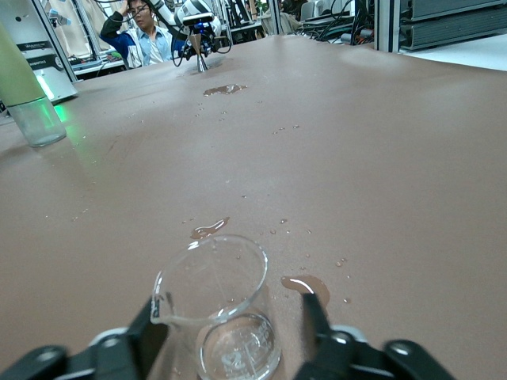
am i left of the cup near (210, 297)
no
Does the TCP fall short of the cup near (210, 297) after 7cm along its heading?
no
